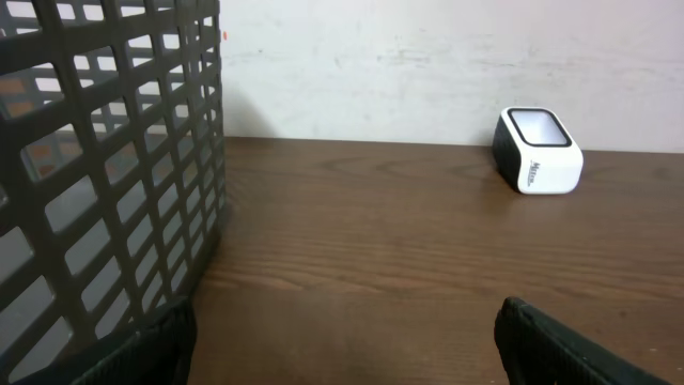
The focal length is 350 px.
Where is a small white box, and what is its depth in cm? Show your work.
Pixel: (538, 153)
Edge pixels: (493, 150), (579, 150)
Apparent span = 579 - 493 = 86 px
True span ~ 11.5 cm
Distance from the camera = focal length * true span / apparent span = 350 * 11.5 / 86 = 46.8 cm
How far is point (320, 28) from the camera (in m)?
0.517
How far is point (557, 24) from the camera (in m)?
0.511
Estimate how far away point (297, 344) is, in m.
0.276
